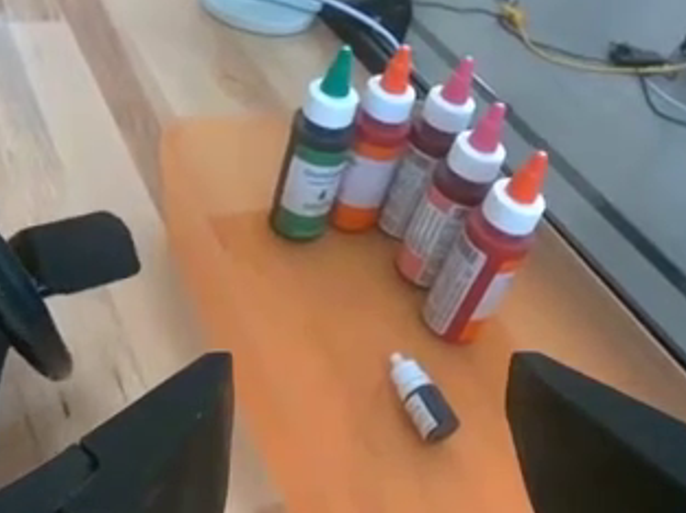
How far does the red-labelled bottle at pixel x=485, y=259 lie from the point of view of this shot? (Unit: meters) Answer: 0.36 meters
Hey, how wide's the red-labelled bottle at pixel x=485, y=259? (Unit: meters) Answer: 0.03 meters
